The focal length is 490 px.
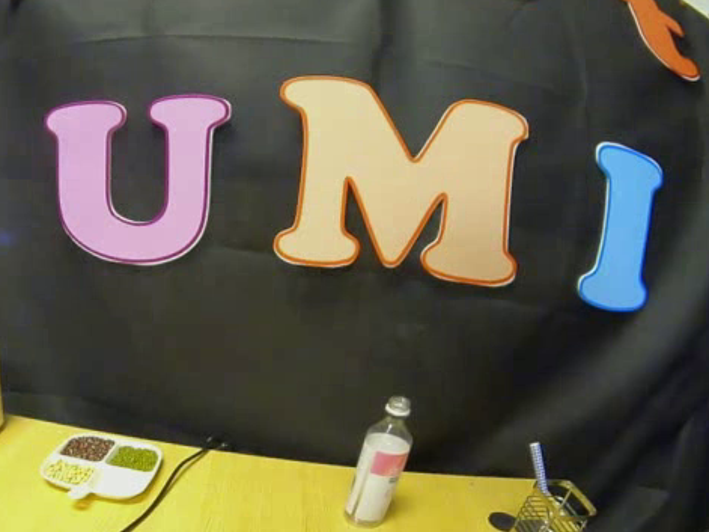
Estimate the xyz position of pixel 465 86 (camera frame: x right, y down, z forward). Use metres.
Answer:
(0.179, -0.291, 0.640)

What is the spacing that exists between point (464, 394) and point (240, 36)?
26.23 inches

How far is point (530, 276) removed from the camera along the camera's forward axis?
67.8cm

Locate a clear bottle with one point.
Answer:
(380, 463)

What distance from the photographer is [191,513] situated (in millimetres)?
474

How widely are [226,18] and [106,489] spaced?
0.761 metres

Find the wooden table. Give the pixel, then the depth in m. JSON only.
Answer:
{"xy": [237, 526], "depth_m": 0.468}

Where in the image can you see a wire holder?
(550, 523)

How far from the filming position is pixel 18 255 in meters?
0.648

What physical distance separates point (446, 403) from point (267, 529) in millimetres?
344

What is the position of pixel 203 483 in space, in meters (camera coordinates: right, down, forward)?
(-0.186, 0.323, 0.550)

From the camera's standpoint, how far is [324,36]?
0.626 m

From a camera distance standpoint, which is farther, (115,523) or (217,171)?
(217,171)

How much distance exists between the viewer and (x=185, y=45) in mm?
627

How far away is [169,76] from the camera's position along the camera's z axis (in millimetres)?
631

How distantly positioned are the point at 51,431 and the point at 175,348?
0.831ft

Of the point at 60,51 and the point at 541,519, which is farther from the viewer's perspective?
the point at 60,51

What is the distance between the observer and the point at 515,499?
0.639 meters

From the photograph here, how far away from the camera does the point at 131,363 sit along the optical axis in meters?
0.668

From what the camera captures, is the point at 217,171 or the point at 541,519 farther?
the point at 217,171
